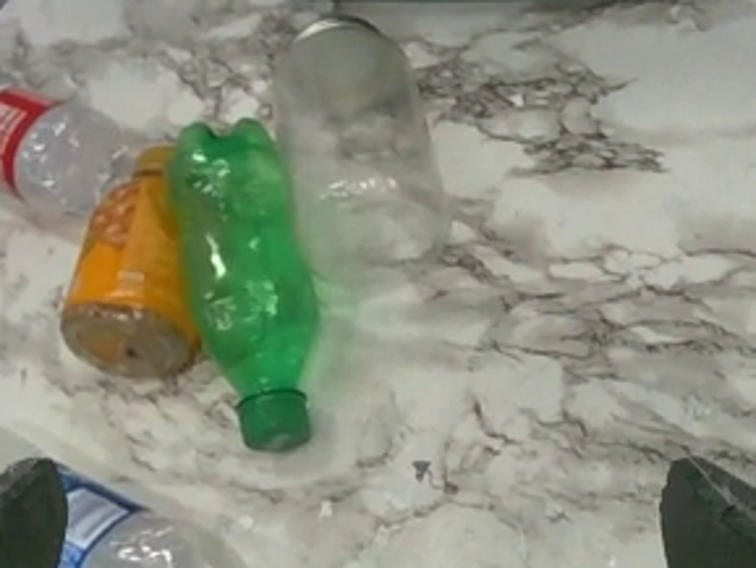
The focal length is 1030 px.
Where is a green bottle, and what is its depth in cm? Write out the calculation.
Pixel: (252, 299)
Edges: (188, 299), (308, 270)
Size in pixels = √((308 - 188)² + (299 - 270)²) = 123 px
Physical size ≈ 5.6 cm
Distance = focal length × physical size / size in pixels = 1030 × 5.6 / 123 = 46.9 cm
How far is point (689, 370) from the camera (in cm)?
40.5
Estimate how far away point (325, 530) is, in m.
0.439
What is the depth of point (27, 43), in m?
0.725
